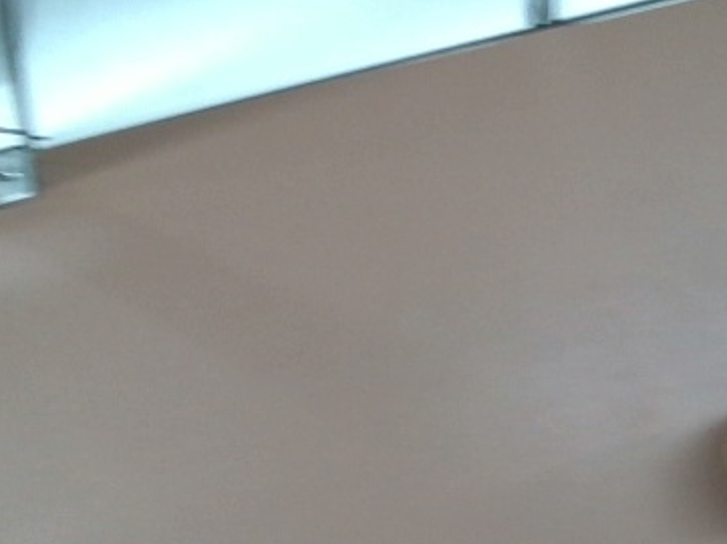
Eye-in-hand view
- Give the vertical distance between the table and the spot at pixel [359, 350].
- 0.0 in
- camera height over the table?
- 22.4 in
